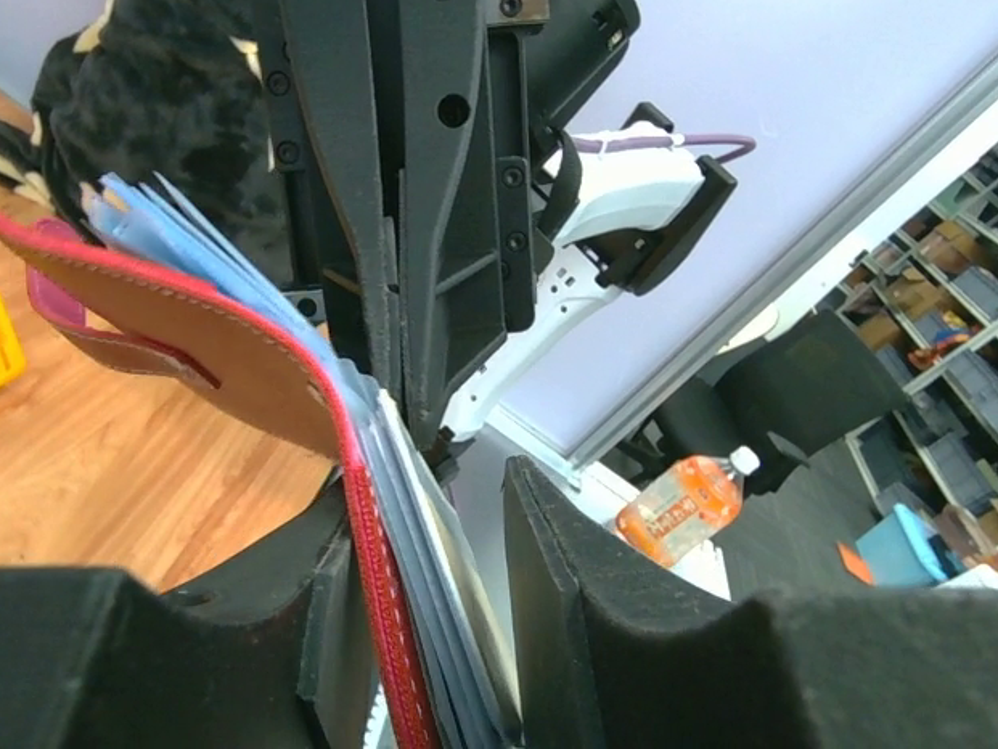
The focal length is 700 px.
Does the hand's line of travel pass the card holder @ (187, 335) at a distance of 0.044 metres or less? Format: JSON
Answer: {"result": false}
